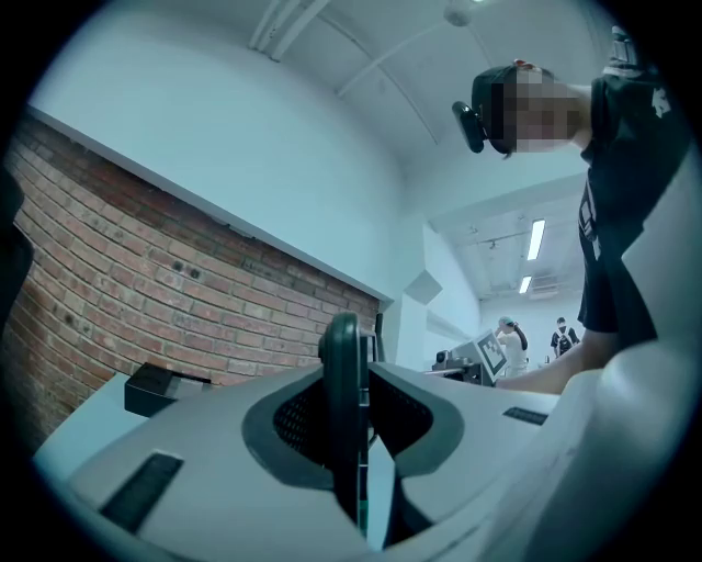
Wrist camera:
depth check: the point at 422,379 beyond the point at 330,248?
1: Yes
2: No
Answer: 2
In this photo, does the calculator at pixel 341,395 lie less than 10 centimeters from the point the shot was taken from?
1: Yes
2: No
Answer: 1
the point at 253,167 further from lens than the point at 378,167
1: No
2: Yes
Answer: 1
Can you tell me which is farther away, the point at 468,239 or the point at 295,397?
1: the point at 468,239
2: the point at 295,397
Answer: 1
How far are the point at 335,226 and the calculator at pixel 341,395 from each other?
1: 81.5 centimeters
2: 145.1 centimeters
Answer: 1
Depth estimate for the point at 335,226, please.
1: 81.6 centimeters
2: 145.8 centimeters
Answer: 1
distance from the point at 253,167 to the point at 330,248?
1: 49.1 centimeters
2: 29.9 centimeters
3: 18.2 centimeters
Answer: 1
